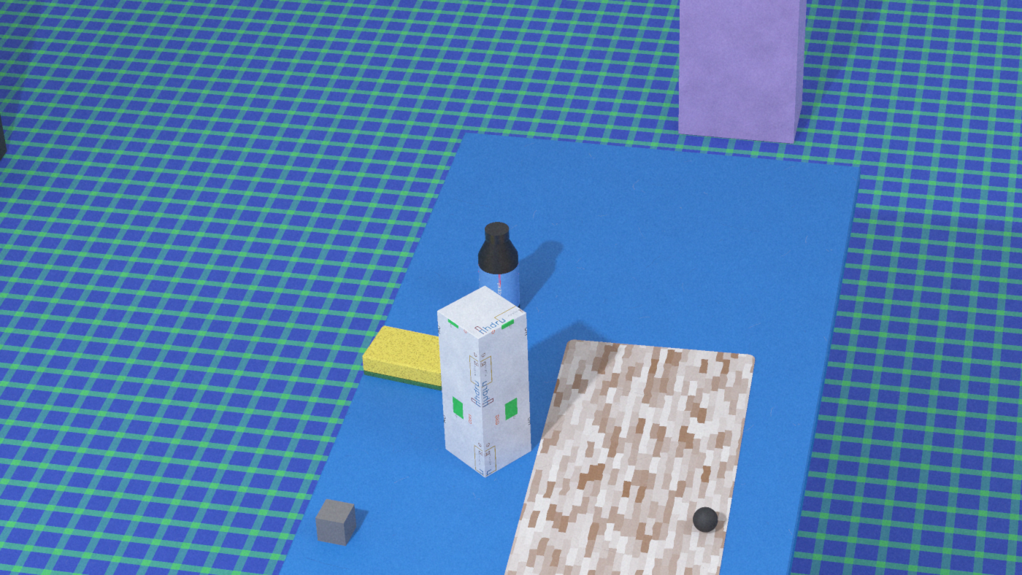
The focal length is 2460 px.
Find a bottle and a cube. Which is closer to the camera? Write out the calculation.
Bottle: at (499, 263), depth: about 300.1 cm
Cube: at (336, 522), depth: about 271.1 cm
Comparison: 271.1 < 300.1
Answer: cube
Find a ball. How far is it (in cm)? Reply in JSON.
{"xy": [705, 519], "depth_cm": 270.8}
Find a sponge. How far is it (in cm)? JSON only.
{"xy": [404, 357], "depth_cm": 295.5}
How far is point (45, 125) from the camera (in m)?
4.63
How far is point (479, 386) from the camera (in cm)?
273.8
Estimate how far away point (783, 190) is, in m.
3.27
